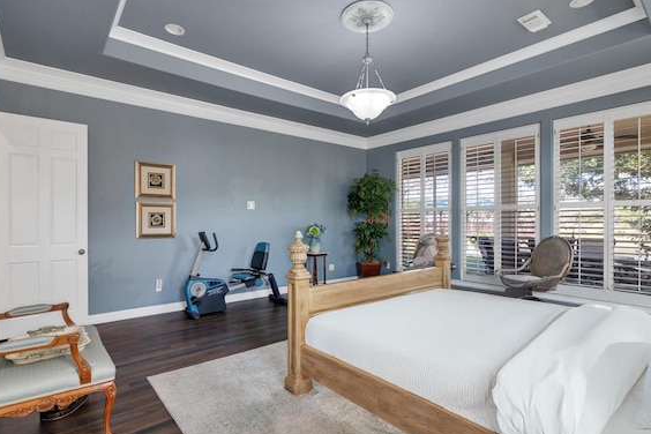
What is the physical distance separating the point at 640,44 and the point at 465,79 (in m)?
1.61

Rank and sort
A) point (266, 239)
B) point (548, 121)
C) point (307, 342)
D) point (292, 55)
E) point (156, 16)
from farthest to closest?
point (266, 239)
point (548, 121)
point (292, 55)
point (156, 16)
point (307, 342)

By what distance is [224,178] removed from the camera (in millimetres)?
5097

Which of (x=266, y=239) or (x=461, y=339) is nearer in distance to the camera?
(x=461, y=339)

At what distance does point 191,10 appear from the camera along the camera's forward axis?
10.1 feet

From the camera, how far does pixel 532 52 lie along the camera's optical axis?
3907mm

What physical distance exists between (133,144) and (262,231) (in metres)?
2.11

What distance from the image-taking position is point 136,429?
203 cm

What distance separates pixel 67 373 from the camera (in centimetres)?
178

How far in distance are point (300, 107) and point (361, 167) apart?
2.35 metres

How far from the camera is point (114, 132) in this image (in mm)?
4227

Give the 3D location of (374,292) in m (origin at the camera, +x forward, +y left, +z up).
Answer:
(2.91, -0.40, -0.62)

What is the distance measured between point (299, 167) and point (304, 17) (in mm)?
2961

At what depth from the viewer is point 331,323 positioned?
7.30 ft

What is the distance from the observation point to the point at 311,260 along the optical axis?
6.10 m

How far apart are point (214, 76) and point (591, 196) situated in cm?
466

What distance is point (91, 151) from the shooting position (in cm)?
407

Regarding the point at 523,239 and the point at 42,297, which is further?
the point at 523,239

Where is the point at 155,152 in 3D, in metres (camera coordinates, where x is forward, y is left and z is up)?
(4.50, 2.16, 0.81)

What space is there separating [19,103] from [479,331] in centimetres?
476

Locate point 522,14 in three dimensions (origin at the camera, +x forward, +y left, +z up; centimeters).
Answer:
(323, -173, 178)

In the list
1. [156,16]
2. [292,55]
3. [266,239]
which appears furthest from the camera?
[266,239]

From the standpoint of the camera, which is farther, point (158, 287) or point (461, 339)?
point (158, 287)
